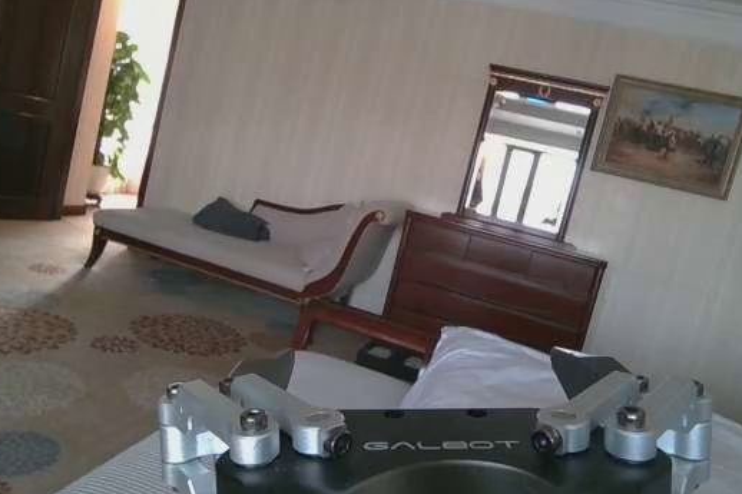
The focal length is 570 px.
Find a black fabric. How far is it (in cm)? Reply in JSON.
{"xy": [217, 216], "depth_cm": 370.4}
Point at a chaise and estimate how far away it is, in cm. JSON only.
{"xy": [323, 251], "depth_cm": 326.4}
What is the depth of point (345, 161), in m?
3.866
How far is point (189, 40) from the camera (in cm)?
409.0
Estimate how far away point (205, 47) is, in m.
4.064
